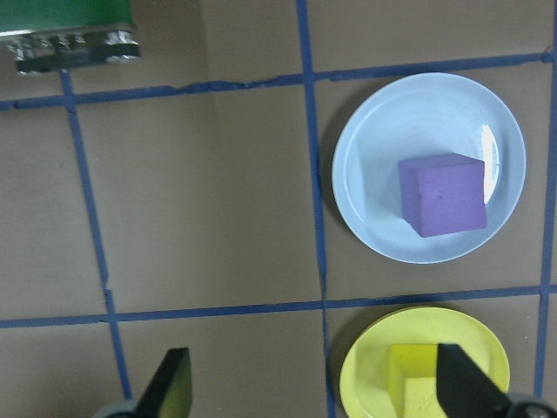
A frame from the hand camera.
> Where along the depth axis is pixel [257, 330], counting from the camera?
About 46.5 centimeters
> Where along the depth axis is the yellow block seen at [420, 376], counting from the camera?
About 41.4 centimeters
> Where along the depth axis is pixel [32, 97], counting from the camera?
About 41.3 centimeters
